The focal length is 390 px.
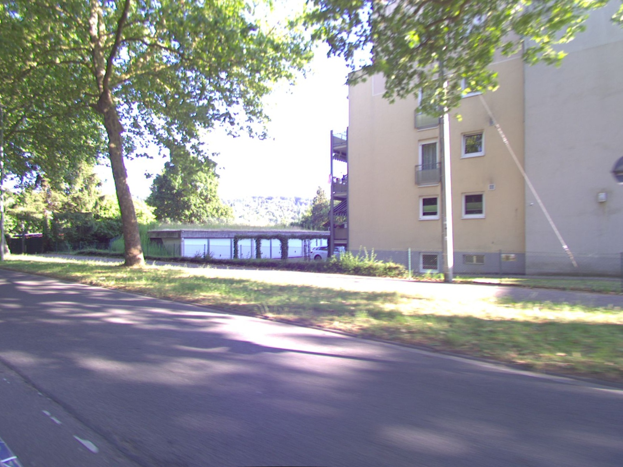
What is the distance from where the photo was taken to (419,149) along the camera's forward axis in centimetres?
1971

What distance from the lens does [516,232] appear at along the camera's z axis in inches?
674

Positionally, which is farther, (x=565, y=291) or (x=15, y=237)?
(x=15, y=237)

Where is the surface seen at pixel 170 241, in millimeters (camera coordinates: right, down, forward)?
(-12006, 655, 32228)

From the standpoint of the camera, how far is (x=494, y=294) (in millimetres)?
10411

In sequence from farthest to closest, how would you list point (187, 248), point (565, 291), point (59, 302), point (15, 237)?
point (15, 237) → point (187, 248) → point (565, 291) → point (59, 302)

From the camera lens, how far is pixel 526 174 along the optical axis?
16813mm

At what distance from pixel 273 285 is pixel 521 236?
12.1 m

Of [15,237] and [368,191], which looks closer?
[368,191]

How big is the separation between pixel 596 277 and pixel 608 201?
103 inches

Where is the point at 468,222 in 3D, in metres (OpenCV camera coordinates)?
(7.11, -0.51, 18.23)

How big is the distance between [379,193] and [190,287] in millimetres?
13468

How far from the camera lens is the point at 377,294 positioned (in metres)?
9.23

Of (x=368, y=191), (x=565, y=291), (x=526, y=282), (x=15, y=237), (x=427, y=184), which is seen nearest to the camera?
(x=565, y=291)

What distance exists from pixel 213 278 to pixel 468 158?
1282cm

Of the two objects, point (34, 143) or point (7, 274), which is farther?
point (34, 143)

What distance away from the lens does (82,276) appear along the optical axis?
40.2ft

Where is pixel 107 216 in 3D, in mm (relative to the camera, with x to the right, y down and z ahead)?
(-21613, -1791, 39710)

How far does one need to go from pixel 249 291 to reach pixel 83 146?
19.3m

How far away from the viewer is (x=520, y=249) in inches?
671

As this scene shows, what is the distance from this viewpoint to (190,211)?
58.1 m

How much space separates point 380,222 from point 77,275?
14.3m

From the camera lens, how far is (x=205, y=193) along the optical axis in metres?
55.2
